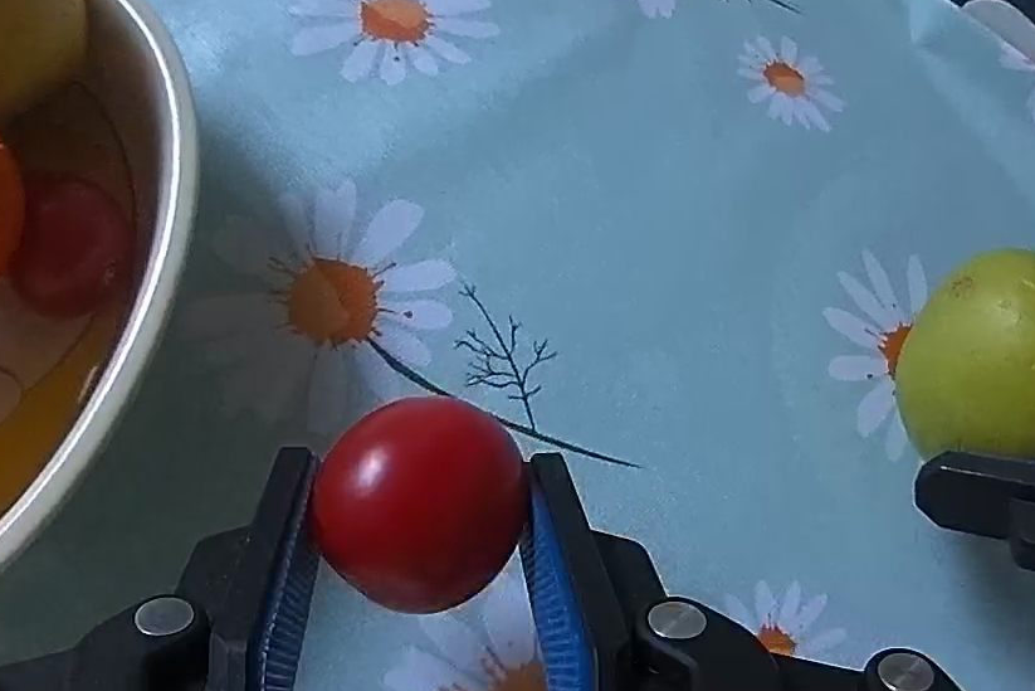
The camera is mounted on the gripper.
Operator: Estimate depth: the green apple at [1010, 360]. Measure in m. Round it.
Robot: 0.11 metres
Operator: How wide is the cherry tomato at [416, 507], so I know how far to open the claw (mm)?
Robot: 31 millimetres
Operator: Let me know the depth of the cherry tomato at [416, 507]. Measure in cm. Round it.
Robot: 10 centimetres
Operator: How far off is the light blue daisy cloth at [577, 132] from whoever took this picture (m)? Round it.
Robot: 0.21 metres
